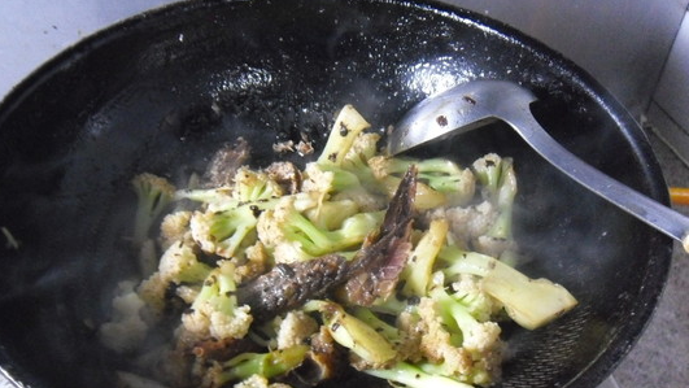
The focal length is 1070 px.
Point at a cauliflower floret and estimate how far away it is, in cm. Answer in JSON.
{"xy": [218, 308], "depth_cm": 48.6}
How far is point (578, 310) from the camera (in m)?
0.490
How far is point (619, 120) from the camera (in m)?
0.505
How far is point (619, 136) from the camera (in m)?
0.504
